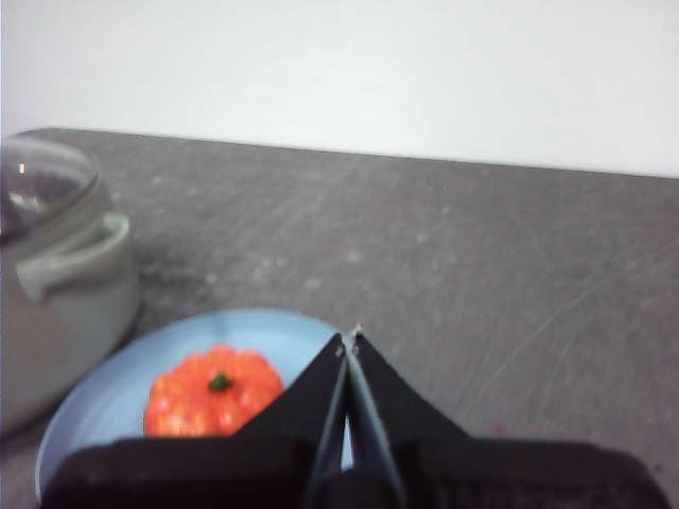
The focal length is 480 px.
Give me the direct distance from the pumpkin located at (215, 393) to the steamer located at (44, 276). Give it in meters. 0.116
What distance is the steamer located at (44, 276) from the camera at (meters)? 0.267
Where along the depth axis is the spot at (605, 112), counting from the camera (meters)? 0.680
